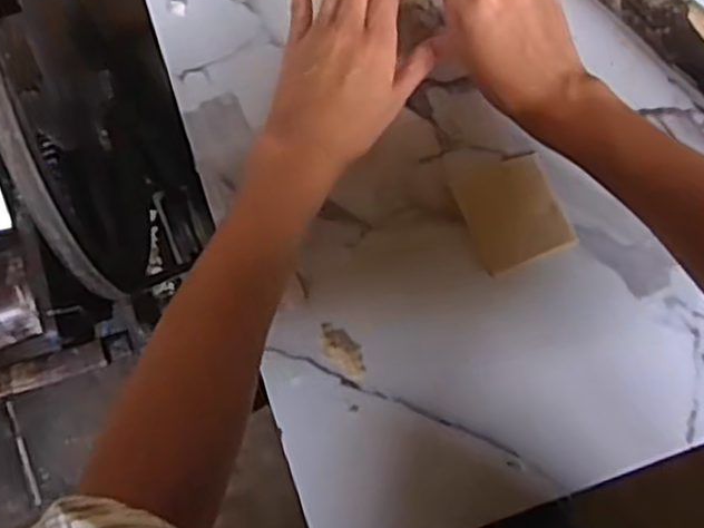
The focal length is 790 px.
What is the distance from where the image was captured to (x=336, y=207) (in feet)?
1.64

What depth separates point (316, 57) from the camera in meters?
0.45

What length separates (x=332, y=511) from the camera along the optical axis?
478 mm

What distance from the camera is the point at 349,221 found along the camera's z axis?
498 mm

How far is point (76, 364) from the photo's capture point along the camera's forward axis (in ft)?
1.60

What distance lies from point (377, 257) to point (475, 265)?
0.06 meters

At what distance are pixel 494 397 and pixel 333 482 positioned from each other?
0.10m

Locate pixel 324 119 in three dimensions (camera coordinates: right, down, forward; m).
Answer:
(-0.015, -0.080, 0.429)

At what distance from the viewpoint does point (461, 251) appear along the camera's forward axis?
1.601 ft

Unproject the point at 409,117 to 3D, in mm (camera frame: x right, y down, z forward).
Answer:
(38, -96, 503)

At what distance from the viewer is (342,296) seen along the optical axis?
49.2cm

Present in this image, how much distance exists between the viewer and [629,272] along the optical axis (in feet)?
1.59

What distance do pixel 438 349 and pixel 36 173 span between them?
0.809 feet

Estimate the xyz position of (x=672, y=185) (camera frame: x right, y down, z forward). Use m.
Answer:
(0.161, -0.040, 0.394)

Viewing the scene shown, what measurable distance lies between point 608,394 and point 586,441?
3.0 cm

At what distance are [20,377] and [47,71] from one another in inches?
7.30

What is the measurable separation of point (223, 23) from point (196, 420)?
0.908ft

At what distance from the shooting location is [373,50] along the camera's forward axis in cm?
43.9
